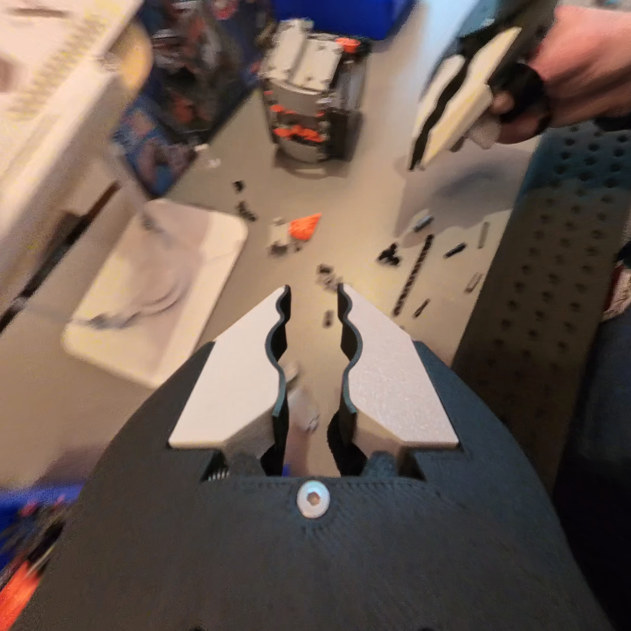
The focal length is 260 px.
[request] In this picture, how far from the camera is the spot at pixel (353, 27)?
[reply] around 41.4 cm
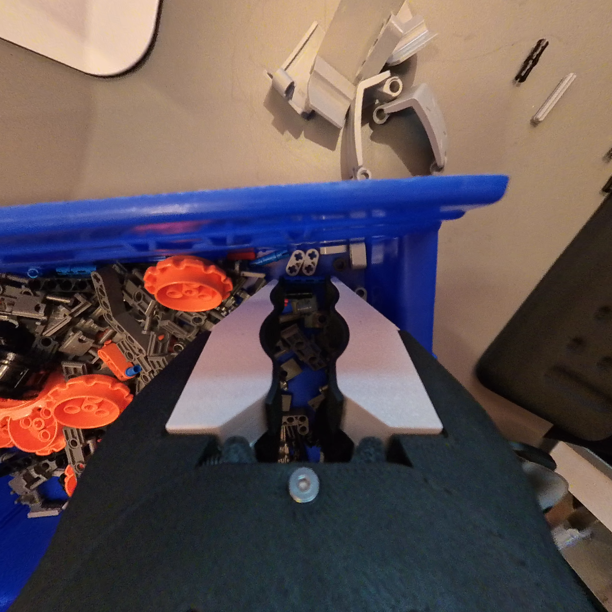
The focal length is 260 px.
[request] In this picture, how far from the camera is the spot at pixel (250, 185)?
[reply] around 14.3 cm
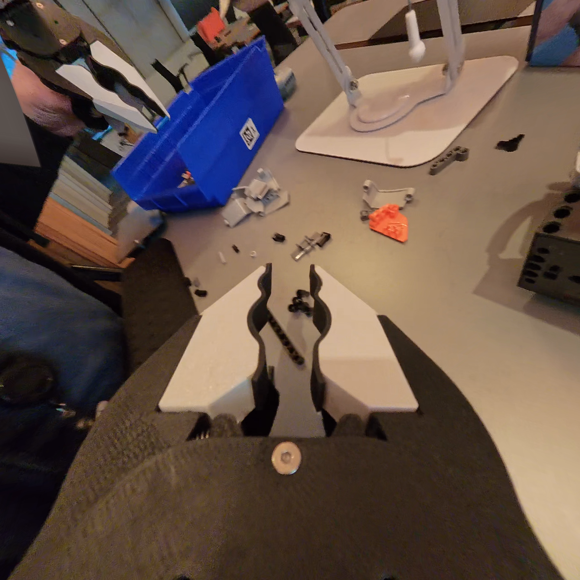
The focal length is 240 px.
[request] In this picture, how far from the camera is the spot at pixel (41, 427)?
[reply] around 18.4 cm
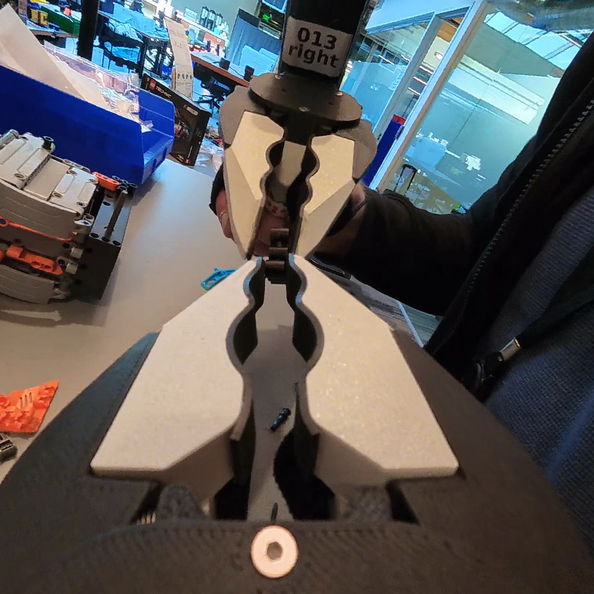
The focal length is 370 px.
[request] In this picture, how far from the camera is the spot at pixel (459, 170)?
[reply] around 400.4 cm
